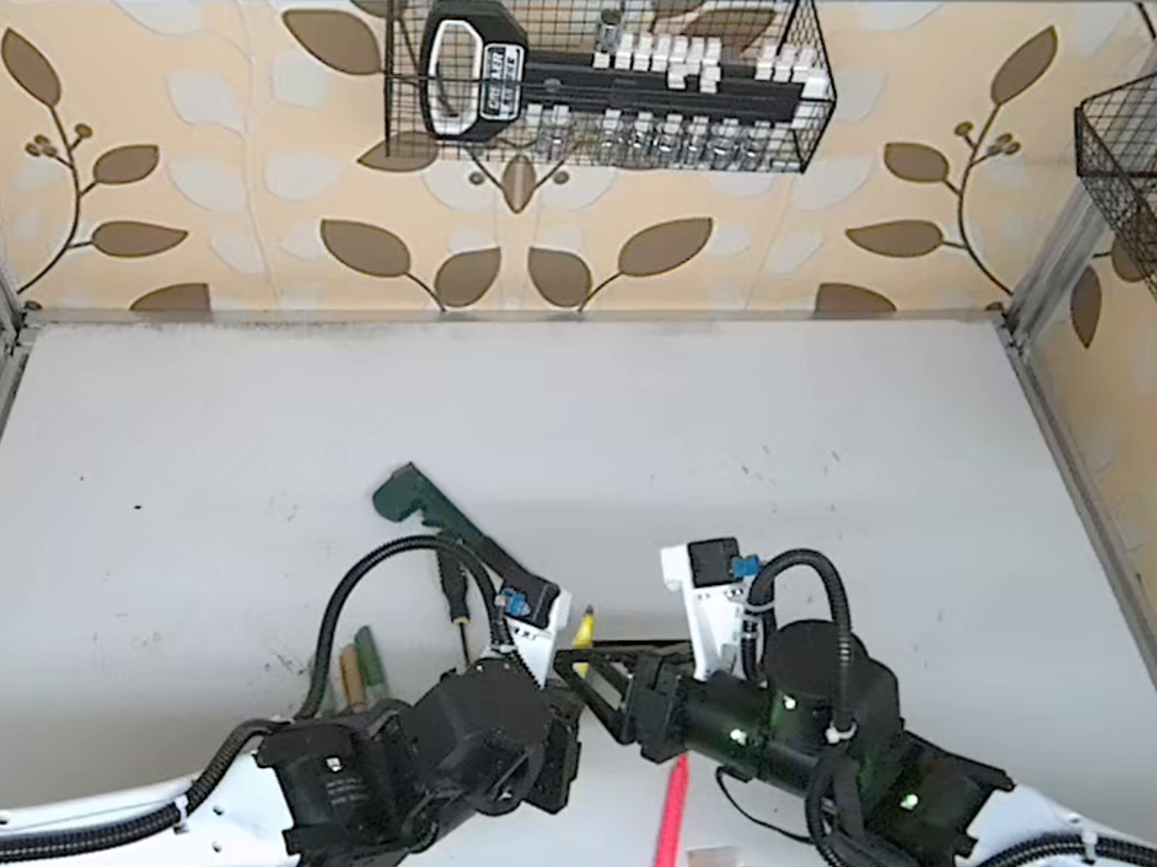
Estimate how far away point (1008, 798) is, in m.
0.585
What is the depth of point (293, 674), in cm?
95.3
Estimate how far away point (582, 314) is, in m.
1.267
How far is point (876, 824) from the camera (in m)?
0.609
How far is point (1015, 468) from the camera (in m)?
1.096
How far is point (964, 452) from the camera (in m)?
1.108
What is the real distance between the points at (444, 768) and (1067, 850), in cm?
32.0
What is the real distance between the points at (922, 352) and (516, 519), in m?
0.514
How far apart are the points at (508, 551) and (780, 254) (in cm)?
47.0
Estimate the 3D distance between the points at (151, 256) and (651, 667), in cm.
77.1
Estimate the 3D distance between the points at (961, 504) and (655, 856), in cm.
48.4
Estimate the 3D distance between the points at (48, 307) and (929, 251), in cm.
101.3
